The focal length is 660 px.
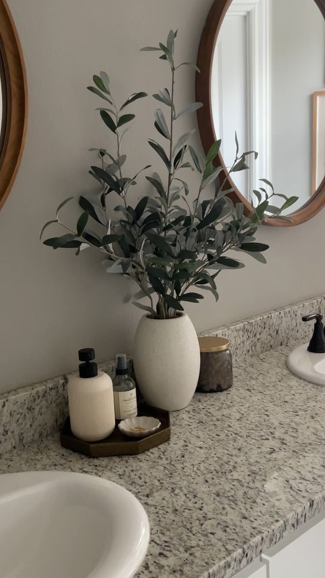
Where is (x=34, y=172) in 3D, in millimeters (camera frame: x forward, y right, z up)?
(1205, -232, 210)

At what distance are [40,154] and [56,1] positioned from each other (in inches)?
10.8

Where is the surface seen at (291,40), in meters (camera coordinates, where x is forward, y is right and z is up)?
(1.70, 0.33, 0.64)

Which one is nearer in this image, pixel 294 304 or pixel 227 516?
pixel 227 516

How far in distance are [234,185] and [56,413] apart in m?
0.69

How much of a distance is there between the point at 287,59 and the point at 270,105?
0.15m

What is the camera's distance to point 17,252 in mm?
1192

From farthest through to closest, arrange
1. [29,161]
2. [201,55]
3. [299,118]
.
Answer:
[299,118]
[201,55]
[29,161]

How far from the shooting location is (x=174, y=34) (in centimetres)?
121

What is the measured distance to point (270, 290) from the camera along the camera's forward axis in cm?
173

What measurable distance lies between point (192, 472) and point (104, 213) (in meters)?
0.50

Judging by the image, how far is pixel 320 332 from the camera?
1.59 m

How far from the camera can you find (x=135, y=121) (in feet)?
4.45

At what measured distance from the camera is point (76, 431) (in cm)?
115

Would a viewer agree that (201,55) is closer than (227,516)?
No

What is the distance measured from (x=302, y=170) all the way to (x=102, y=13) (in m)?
0.72

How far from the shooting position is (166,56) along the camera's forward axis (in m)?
1.22

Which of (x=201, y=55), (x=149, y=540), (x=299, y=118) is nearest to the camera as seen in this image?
(x=149, y=540)

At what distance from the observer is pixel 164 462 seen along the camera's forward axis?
42.7 inches

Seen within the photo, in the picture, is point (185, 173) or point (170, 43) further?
point (185, 173)

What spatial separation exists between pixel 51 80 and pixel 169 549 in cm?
84

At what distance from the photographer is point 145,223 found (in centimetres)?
125

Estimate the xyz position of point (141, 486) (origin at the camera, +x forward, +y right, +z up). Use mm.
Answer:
(1007, -32, -306)
